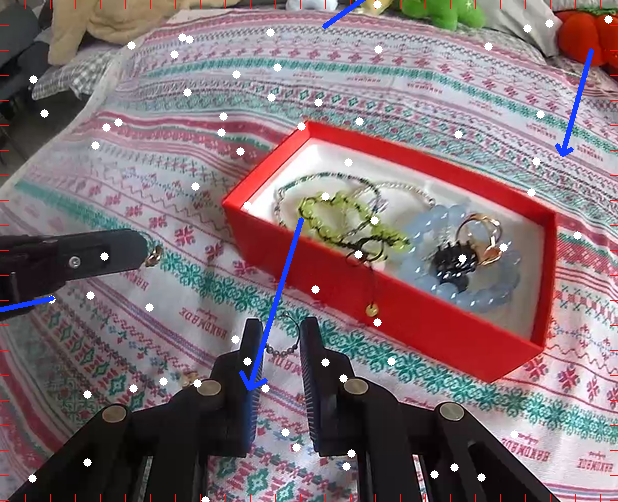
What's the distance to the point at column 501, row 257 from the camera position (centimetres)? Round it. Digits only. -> 15
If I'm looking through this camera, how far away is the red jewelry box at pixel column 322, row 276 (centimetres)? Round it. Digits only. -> 16
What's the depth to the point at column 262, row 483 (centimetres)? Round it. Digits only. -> 12
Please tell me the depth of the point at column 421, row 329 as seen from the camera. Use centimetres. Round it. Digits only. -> 14
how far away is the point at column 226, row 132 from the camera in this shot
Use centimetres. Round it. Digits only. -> 28
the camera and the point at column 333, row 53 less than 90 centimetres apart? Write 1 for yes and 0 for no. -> 1
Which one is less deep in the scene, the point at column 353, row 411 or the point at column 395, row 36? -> point at column 353, row 411
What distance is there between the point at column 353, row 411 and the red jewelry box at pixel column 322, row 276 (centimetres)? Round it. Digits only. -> 9
